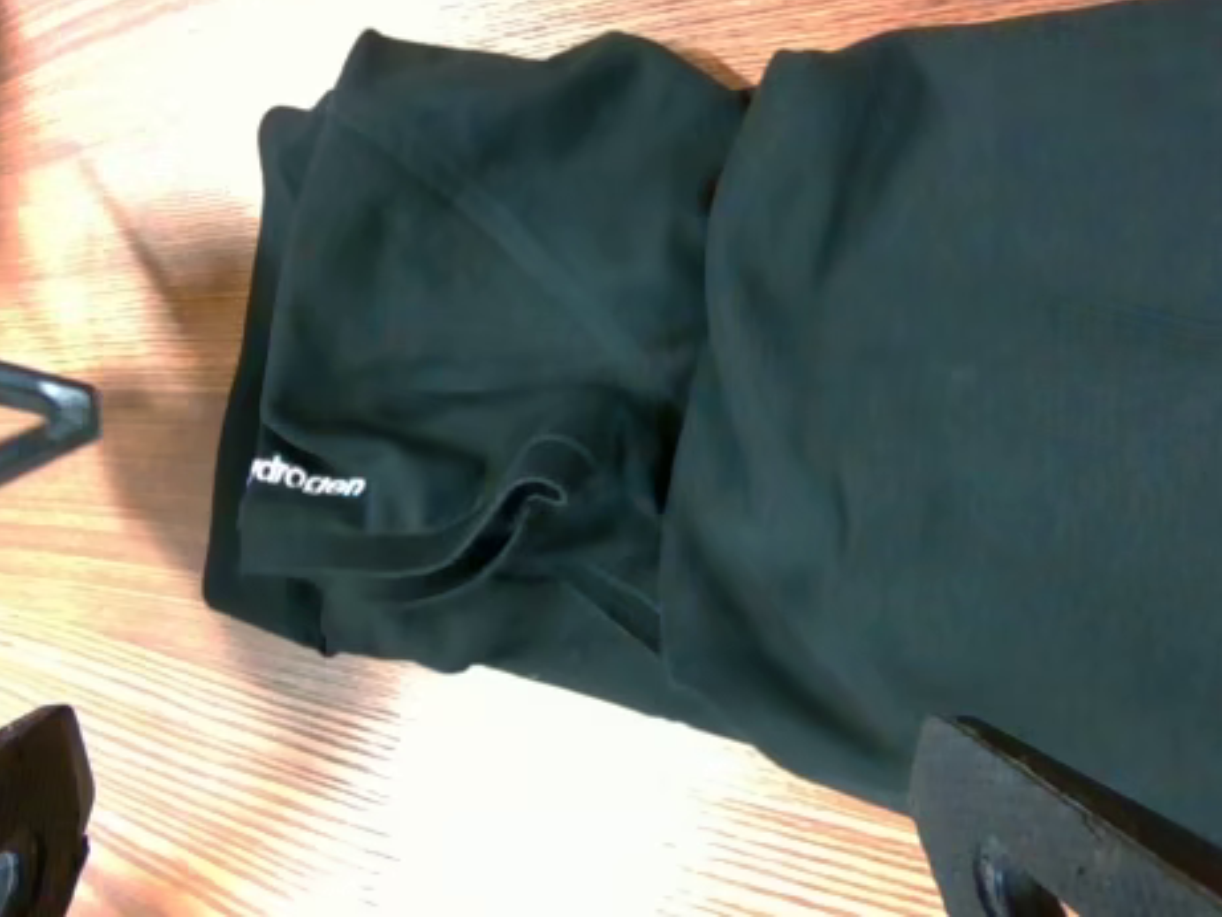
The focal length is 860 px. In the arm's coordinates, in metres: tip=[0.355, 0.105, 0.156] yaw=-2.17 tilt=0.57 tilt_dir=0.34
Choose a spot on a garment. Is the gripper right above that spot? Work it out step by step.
Garment: pixel (990, 494)
Going straight down, the gripper lands at: (776, 527)
Error right in the image ≈ 0.047 m
Error up in the image ≈ 0.011 m
Image right, in the arm's axes = (cos(yaw), sin(yaw)) = (cos(-2.17), sin(-2.17)) = (-0.564, -0.826)
Image up, in the arm's axes = (-sin(yaw), cos(yaw)) = (0.826, -0.564)
Move = error right × image right + error up × image up = 0.047 × (-0.564, -0.826) + 0.011 × (0.826, -0.564) = (-0.017, -0.045) m
Target = tip + move = (0.355, 0.105) + (-0.017, -0.045) = (0.338, 0.060) m
Length of the move = √((-0.017)² + (-0.045)²) = 0.048 m
Lined up (within 0.02 m)? 0.048 ≥ 0.02, so no
